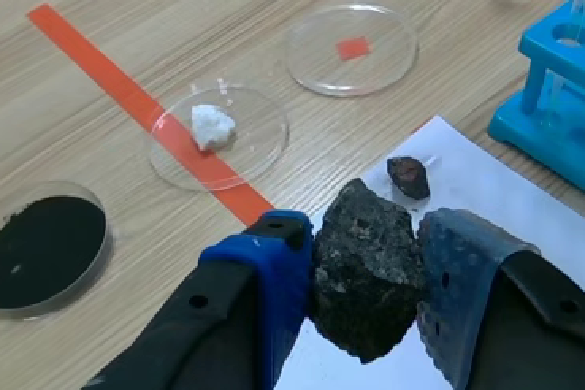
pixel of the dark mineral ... <354, 257>
